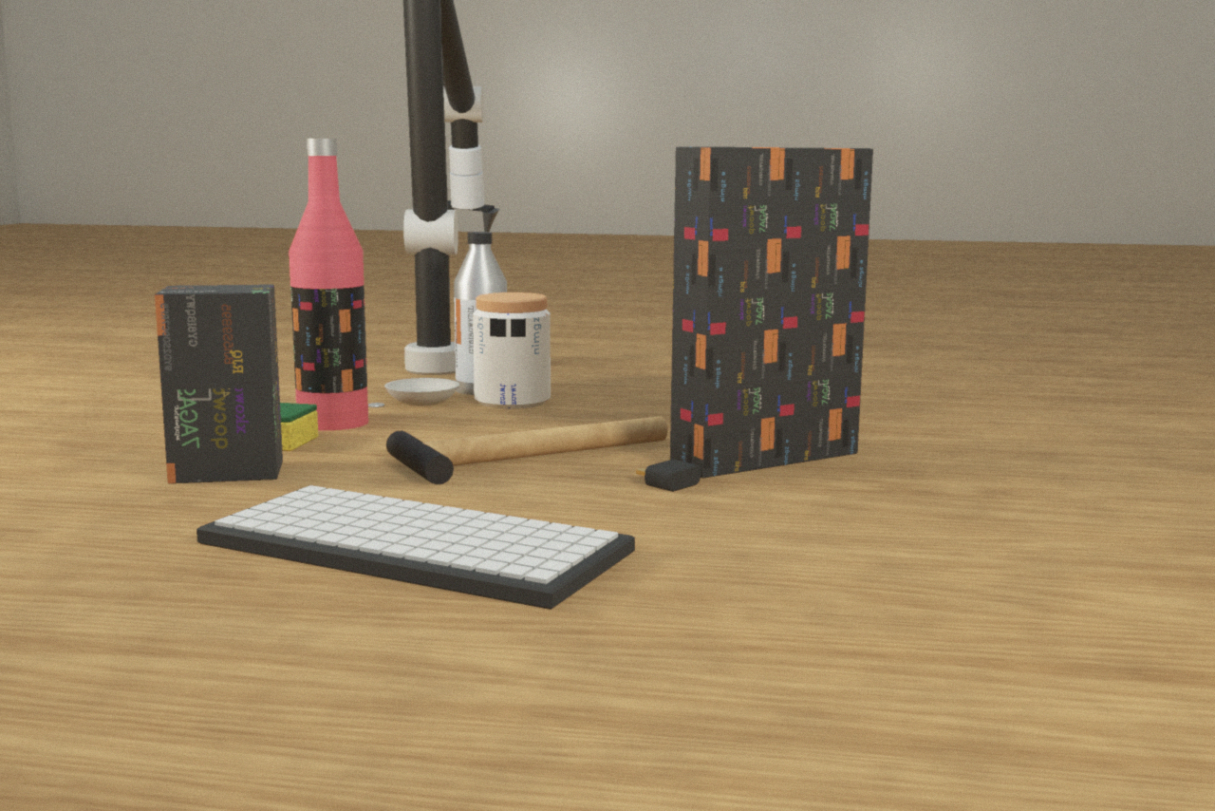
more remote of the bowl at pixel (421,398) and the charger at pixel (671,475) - the bowl
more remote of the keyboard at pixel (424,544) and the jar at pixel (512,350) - the jar
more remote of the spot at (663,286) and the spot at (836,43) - the spot at (836,43)
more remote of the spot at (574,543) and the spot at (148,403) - the spot at (148,403)
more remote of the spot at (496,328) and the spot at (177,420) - the spot at (496,328)
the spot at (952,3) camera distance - 13.1 feet
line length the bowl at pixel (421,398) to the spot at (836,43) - 10.2 feet
